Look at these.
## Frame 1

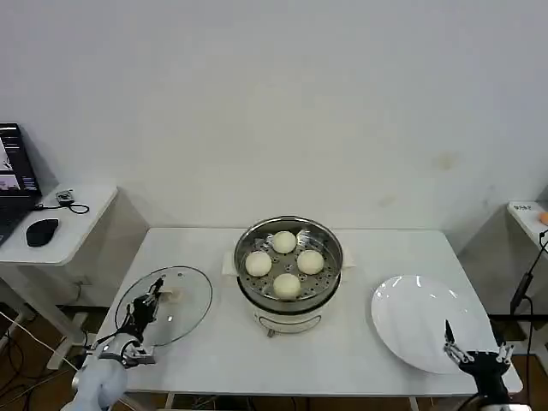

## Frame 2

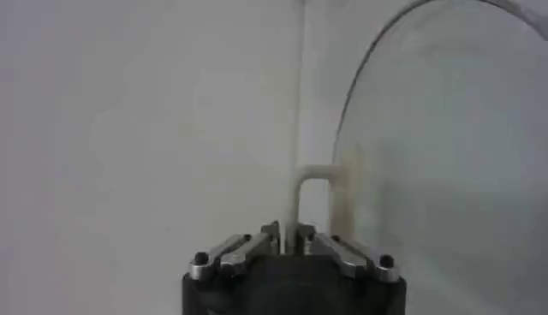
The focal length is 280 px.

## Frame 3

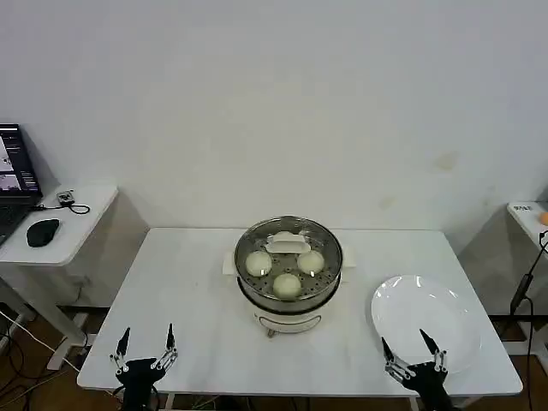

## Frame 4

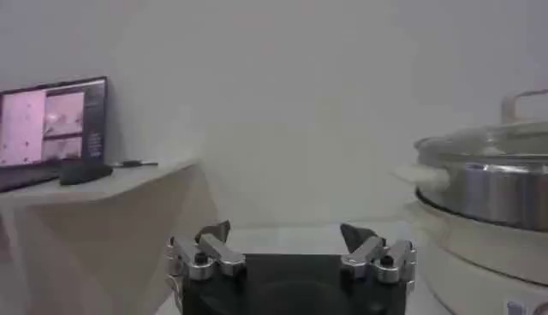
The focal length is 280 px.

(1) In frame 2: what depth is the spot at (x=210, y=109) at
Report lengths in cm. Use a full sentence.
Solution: The spot at (x=210, y=109) appears at a camera distance of 54.1 centimeters.
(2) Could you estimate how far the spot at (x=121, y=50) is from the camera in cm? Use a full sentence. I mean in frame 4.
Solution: The estimated depth of the spot at (x=121, y=50) from the camera is 78.0 centimeters.
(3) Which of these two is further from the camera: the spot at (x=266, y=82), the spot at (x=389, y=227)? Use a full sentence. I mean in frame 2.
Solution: Between the spot at (x=266, y=82) and the spot at (x=389, y=227), the object deeper in the scene is the spot at (x=266, y=82).
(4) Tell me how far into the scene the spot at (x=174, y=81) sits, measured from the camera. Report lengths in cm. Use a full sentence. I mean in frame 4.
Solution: The z-distance from the camera to the spot at (x=174, y=81) is 76.3 centimeters.
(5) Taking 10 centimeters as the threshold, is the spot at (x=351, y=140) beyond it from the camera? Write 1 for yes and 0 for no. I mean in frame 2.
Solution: 1
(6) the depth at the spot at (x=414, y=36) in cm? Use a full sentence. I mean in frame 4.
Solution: From where the picture was taken, the spot at (x=414, y=36) is about 63.6 centimeters away.
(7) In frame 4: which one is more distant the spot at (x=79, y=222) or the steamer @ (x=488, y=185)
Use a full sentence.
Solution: Out of the spot at (x=79, y=222) and the steamer @ (x=488, y=185), the one further from the camera is the spot at (x=79, y=222).
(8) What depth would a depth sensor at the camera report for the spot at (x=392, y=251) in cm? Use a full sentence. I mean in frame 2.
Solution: The distance between the lens and the spot at (x=392, y=251) is 23.5 centimeters.
